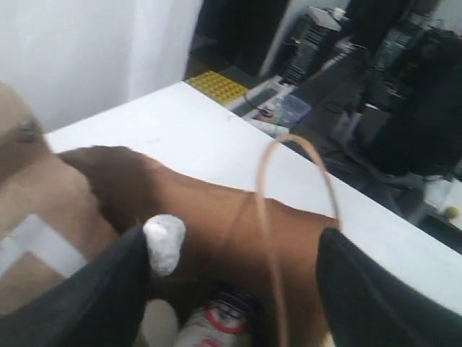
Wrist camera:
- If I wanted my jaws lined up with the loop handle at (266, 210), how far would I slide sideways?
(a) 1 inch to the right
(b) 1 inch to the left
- a
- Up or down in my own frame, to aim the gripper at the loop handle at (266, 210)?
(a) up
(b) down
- b
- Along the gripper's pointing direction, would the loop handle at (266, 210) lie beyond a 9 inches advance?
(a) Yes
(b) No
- b
